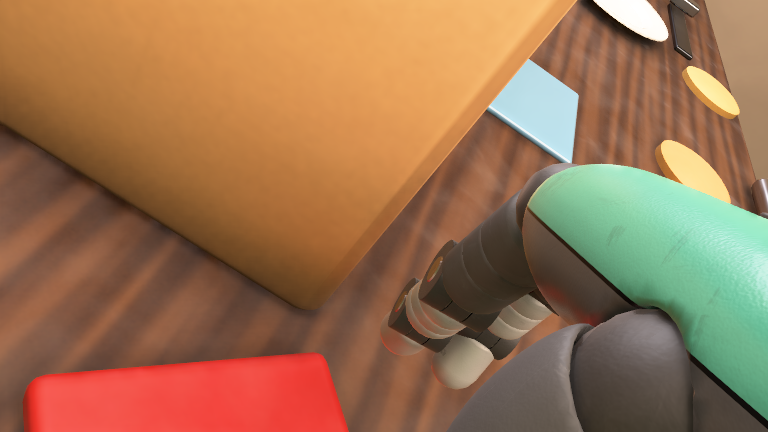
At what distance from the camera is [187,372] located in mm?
262

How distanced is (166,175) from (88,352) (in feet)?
0.264

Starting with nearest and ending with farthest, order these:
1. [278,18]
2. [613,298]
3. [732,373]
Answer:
[732,373]
[613,298]
[278,18]

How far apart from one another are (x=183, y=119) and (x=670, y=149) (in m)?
0.547

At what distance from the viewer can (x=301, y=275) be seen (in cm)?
31.1

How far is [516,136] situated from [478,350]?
1.107 ft

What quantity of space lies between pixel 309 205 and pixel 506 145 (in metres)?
0.288

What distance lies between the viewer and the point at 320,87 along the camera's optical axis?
0.821 feet

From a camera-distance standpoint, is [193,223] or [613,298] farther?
[193,223]

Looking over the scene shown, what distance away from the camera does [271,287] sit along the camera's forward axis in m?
0.322

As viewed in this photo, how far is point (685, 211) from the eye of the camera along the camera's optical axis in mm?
108

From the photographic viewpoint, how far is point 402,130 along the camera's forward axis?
9.91 inches

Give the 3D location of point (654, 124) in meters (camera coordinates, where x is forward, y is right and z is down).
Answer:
(0.732, 0.291, -0.099)

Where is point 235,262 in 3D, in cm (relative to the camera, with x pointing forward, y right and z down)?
(31.8, -6.9, 2.2)

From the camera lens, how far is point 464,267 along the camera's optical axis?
0.620 ft

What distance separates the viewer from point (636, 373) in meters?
0.089

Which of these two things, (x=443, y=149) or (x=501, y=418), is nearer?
(x=501, y=418)

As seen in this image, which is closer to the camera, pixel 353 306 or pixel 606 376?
pixel 606 376

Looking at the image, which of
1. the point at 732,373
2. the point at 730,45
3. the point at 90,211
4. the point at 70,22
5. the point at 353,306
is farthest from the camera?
the point at 730,45

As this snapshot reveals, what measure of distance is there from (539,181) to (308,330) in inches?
7.59

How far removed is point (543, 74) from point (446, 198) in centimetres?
25.5

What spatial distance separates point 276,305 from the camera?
0.326 metres

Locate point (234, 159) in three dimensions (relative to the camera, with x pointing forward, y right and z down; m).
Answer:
(0.282, -0.062, -0.023)
